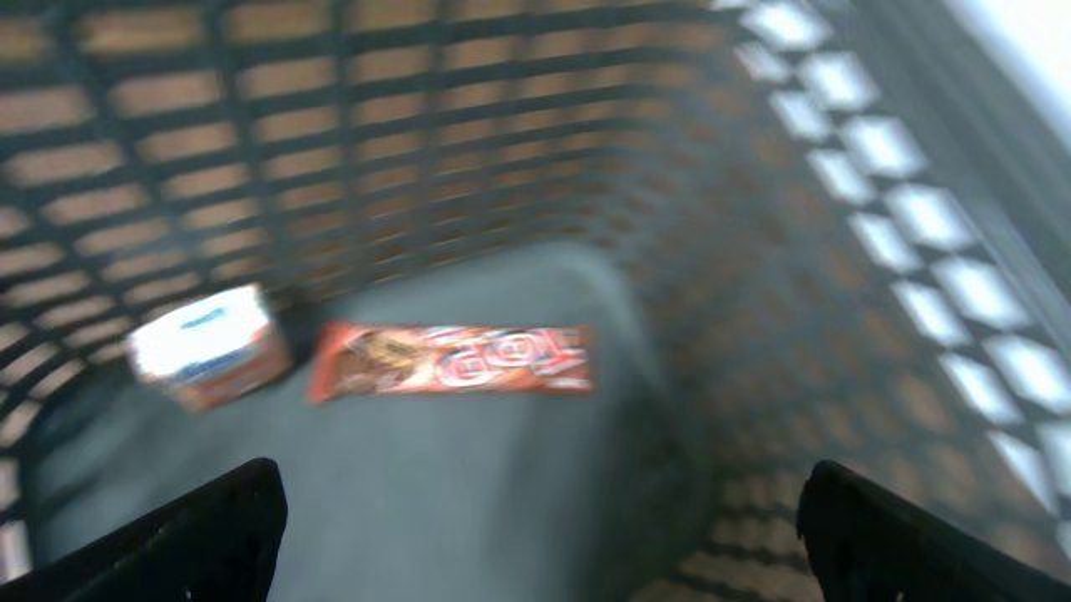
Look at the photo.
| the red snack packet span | 17 centimetres |
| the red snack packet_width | 4 centimetres |
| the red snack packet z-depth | 33 centimetres |
